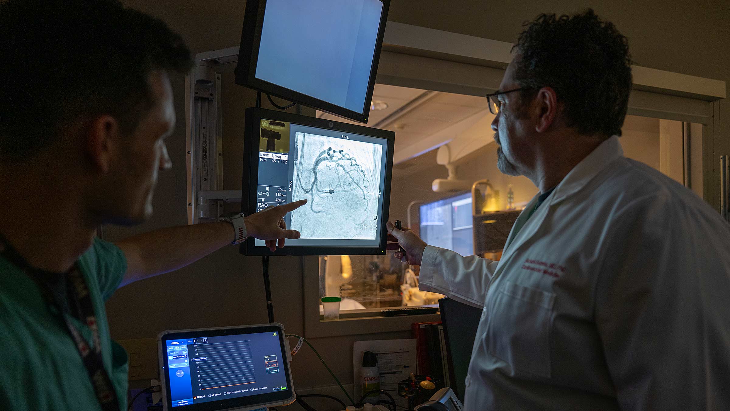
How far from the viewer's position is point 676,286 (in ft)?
2.64

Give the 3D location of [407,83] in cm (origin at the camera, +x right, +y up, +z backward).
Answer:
(19, 55, -200)

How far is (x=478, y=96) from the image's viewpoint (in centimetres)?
215

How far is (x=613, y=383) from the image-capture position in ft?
2.92

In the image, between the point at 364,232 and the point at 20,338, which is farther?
the point at 364,232

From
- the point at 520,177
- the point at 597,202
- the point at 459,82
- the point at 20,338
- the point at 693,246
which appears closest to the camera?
the point at 20,338

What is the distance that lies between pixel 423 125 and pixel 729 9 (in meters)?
2.02

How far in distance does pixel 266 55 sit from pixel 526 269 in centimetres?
90

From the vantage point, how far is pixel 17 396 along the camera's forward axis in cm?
53

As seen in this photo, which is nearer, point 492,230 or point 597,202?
point 597,202

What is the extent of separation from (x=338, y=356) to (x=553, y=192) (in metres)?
1.10

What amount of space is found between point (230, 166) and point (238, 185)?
0.08 m

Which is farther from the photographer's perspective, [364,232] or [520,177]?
[520,177]

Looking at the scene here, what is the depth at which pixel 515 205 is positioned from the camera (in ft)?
10.7

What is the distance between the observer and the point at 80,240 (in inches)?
25.3

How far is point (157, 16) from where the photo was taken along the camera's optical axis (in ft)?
5.24

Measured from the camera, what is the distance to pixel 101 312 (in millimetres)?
723

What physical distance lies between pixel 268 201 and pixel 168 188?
18.5 inches

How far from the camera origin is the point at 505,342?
1.03 metres

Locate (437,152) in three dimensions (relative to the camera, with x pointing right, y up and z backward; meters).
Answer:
(0.40, 0.29, -2.47)

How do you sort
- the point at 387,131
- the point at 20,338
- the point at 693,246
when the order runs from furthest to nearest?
the point at 387,131
the point at 693,246
the point at 20,338

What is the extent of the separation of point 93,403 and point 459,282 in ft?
3.89

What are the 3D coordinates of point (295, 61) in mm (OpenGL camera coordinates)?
(-208, 432, -1328)
